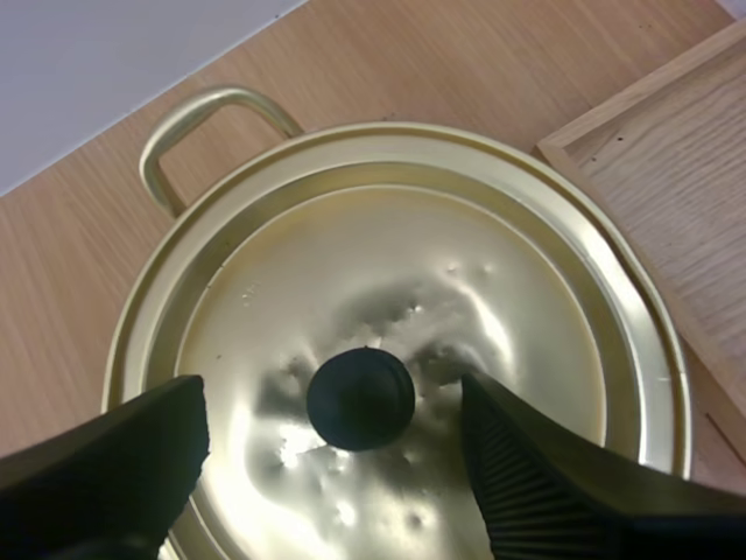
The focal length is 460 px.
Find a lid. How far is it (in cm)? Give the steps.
Position in the image: (423, 244)
Edges: (114, 341), (676, 341)
Apparent size = 676 − 114 = 562 px
True size ≈ 17.0 cm
Depth = focal length × true size ÷ apparent size = 460 × 17.0 ÷ 562 = 13.9 cm
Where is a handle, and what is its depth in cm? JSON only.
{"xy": [188, 116], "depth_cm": 14.0}
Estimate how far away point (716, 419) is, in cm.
18.1
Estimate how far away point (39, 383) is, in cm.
22.7
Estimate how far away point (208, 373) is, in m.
0.145
